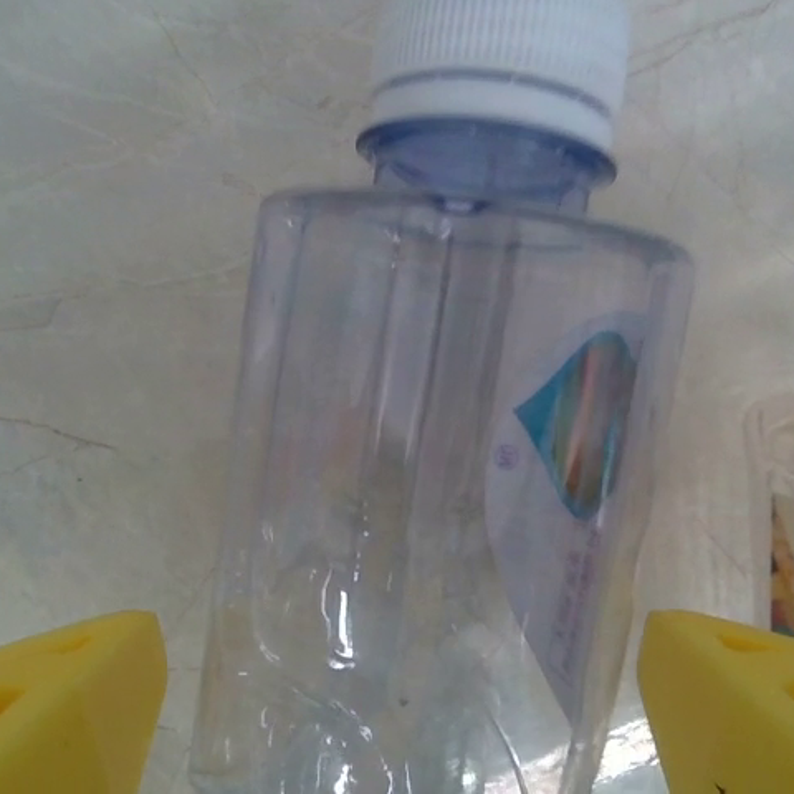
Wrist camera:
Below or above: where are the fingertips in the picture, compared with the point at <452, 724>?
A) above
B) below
A
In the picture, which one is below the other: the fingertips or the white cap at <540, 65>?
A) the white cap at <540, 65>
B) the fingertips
B
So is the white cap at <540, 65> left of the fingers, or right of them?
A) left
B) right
B
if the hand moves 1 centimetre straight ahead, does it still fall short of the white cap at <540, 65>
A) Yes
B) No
A
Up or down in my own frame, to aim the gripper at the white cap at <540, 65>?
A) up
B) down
A
